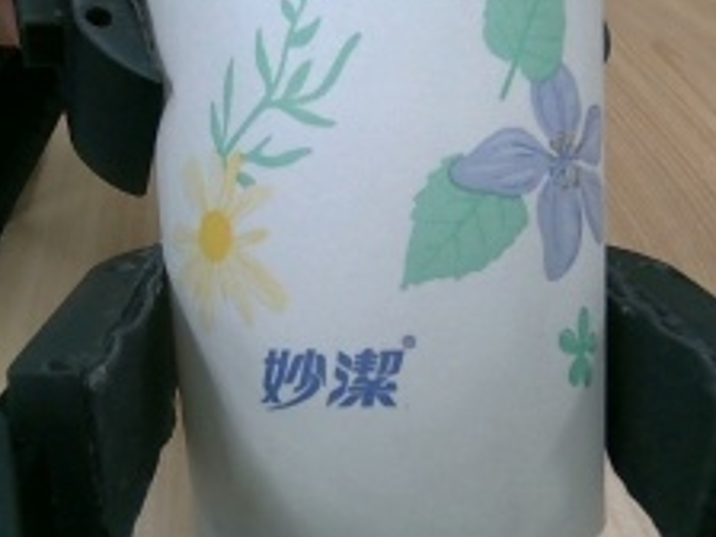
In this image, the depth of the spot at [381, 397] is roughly 74 mm.
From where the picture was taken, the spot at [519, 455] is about 77 mm away.
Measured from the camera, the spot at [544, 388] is 78 mm away.
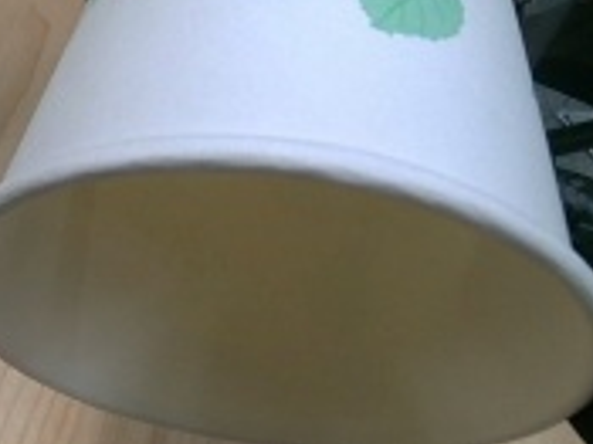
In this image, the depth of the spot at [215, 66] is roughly 60 mm.
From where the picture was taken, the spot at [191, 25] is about 64 mm away.
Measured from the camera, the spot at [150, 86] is 60 mm away.
